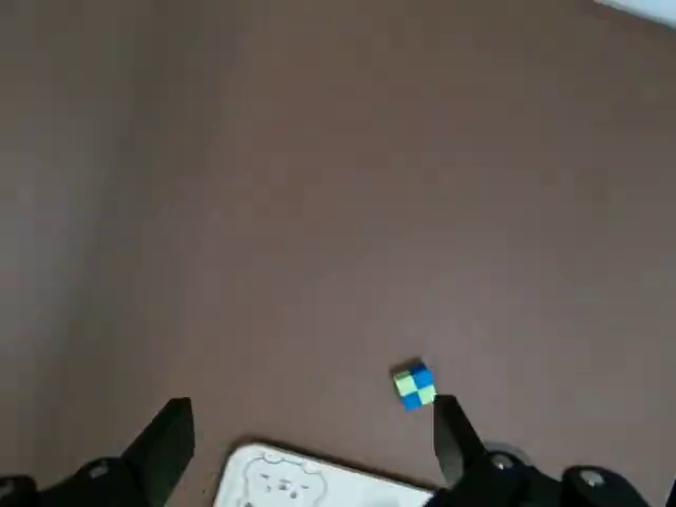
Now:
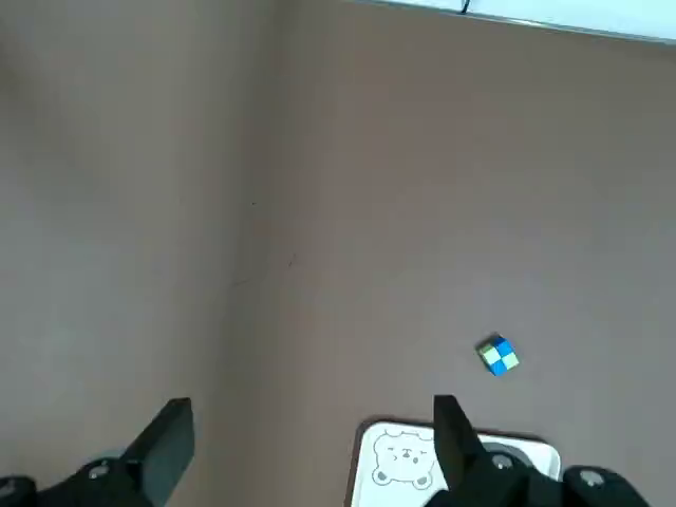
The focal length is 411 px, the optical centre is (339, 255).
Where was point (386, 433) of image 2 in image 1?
[262, 457]
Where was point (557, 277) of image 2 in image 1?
[504, 302]
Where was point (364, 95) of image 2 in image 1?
[299, 29]
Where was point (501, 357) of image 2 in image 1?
[417, 389]
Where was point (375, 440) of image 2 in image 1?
[247, 464]
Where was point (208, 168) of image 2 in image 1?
[81, 87]
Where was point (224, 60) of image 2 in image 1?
out of view
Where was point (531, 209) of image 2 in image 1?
[487, 213]
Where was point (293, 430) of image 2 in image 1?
hidden
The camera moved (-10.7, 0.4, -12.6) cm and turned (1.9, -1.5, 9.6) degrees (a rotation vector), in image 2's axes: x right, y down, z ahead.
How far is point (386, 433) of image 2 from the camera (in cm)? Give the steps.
Same point in image 1: (262, 457)
Lens distortion: small
With the camera's turn undone = (262, 457) rotated by (-1.9, 1.5, -9.6) degrees = (308, 483)
Parallax in x = 308 − 386 = -78 px
Pixels from centre = 308 − 339 = -31 px
Depth = (focal length × move right − pixels from centre × move ahead) / parallax = (411 × (-10.7) − (-31) × (-12.6)) / (-78) = (-4397.7 − 390.6) / (-78) = -4788.3 / (-78) = 61.4 cm
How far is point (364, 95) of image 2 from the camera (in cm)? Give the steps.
Same point in image 1: (299, 29)
Lens distortion: small
With the camera's turn undone = (299, 29) rotated by (-1.9, 1.5, -9.6) degrees = (275, 56)
Parallax in x = 275 − 364 = -89 px
Pixels from centre = 275 − 339 = -64 px
Depth = (focal length × move right − pixels from centre × move ahead) / parallax = (411 × (-10.7) − (-64) × (-12.6)) / (-89) = (-4397.7 − 806.4) / (-89) = -5204.1 / (-89) = 58.5 cm
